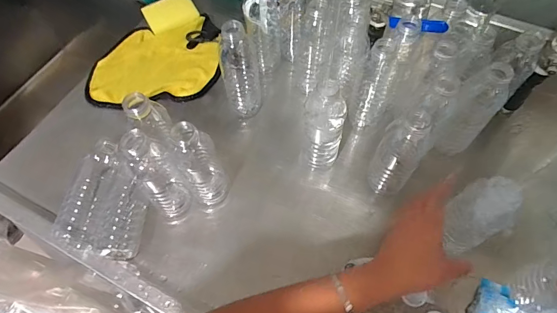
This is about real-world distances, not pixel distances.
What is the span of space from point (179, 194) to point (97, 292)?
0.270m

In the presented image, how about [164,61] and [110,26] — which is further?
[110,26]

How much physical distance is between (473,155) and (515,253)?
0.841 feet

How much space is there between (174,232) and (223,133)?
18.3cm

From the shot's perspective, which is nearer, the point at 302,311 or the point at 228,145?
the point at 302,311

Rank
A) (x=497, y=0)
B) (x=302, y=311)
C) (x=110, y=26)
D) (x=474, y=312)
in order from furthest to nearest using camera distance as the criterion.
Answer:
(x=110, y=26), (x=497, y=0), (x=474, y=312), (x=302, y=311)

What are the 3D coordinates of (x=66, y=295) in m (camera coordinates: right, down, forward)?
(-0.392, 0.258, 0.673)

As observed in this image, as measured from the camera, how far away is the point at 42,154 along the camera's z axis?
24.76 inches

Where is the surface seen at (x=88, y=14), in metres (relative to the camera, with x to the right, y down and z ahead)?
(-0.633, -0.471, 1.206)

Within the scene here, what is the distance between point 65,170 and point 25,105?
604 mm

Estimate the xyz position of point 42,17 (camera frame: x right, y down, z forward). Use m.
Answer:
(-0.700, -0.412, 1.078)

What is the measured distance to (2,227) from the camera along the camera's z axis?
1.335m

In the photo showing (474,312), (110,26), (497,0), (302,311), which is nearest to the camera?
(302,311)

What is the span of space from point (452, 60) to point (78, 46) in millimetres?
1182

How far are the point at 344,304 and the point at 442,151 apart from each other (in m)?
0.323

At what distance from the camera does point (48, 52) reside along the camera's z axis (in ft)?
3.812

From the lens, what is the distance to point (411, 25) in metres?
0.496

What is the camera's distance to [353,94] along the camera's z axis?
0.605 meters

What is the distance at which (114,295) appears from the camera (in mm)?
669

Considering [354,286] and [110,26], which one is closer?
[354,286]

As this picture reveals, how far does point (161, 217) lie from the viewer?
549 millimetres

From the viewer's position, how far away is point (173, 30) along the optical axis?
2.357 ft

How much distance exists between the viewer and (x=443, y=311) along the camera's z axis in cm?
47.0
